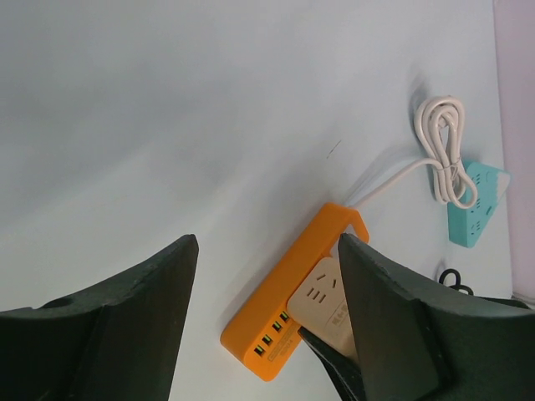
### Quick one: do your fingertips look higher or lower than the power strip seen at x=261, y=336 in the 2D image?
Higher.

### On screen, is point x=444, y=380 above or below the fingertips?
Below.

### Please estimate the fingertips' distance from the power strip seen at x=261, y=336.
Roughly 128 mm.

